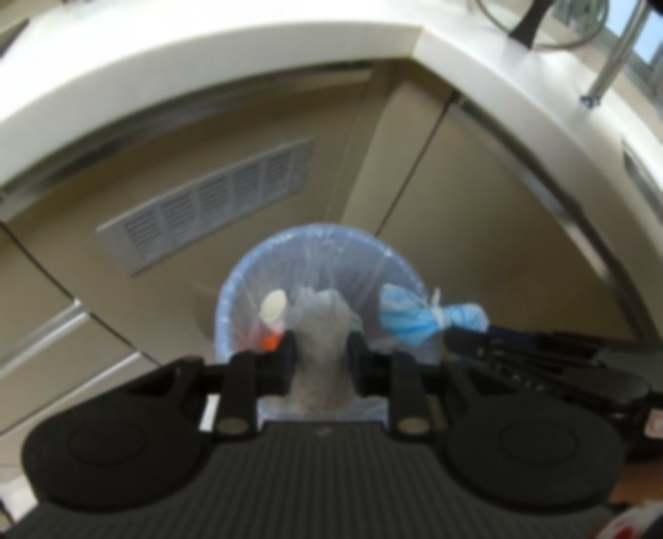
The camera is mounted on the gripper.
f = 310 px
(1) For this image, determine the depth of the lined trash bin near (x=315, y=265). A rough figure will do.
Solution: Approx. 0.41 m
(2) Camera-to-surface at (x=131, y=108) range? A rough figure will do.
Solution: Approx. 0.13 m
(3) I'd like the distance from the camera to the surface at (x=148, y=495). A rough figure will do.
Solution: Approx. 0.04 m
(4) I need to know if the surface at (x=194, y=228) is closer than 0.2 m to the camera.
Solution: No
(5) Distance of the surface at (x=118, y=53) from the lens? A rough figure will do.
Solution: Approx. 0.11 m
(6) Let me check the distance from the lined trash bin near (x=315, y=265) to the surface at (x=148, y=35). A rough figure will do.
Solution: Approx. 0.33 m
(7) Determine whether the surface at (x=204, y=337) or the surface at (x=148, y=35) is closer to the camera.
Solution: The surface at (x=148, y=35)
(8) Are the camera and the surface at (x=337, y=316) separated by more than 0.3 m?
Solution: No
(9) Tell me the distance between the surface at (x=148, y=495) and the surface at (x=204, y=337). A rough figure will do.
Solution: Approx. 0.52 m
